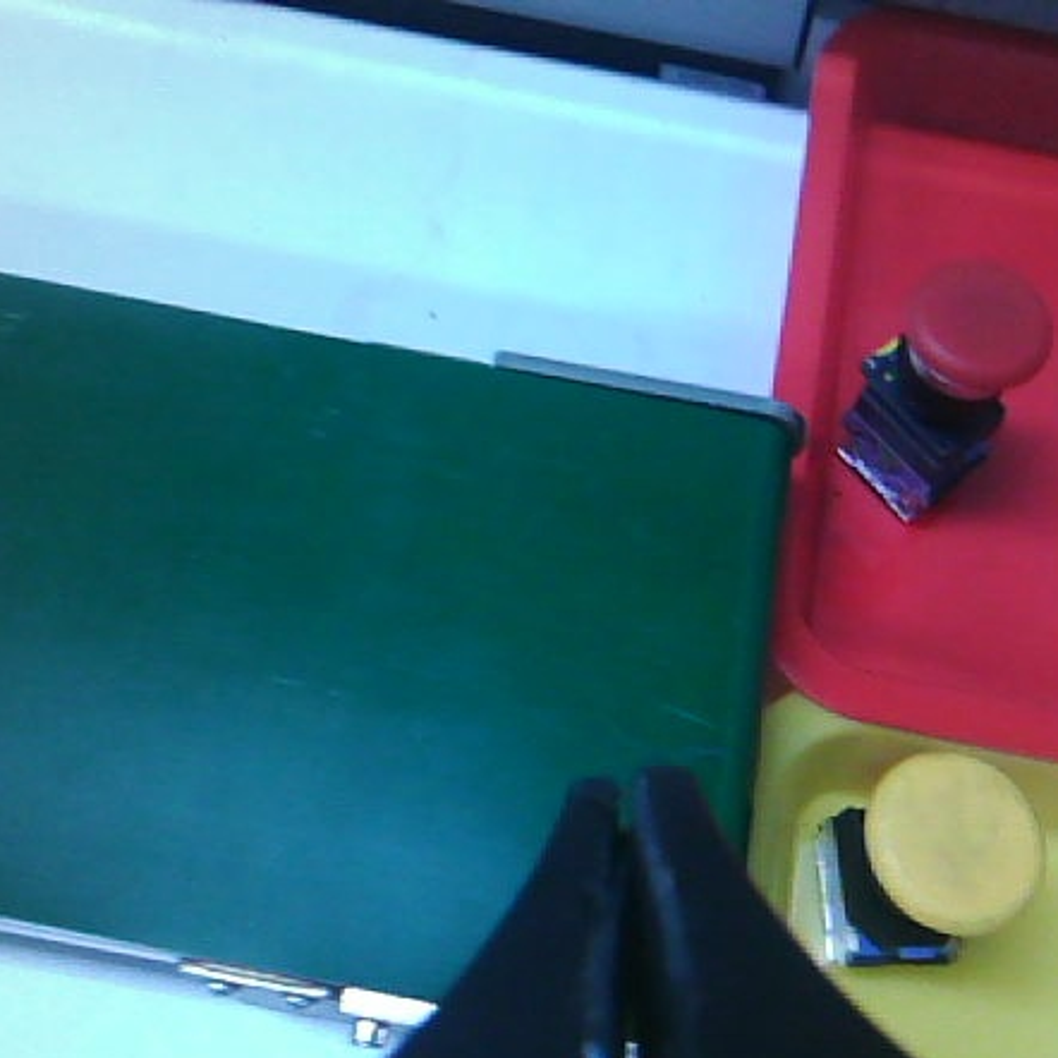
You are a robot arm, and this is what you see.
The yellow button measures 3.5 centimetres across.
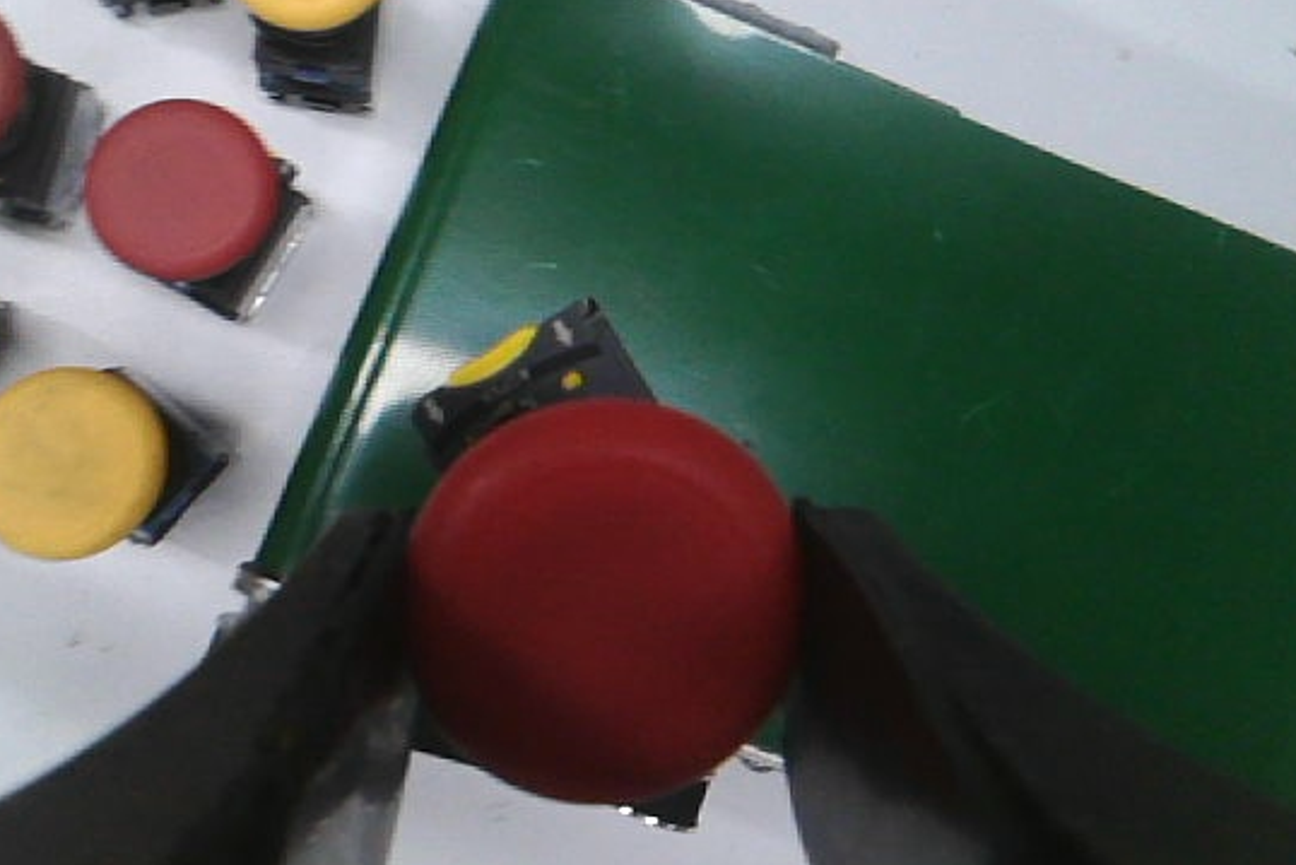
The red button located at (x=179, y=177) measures 3.8 centimetres across.
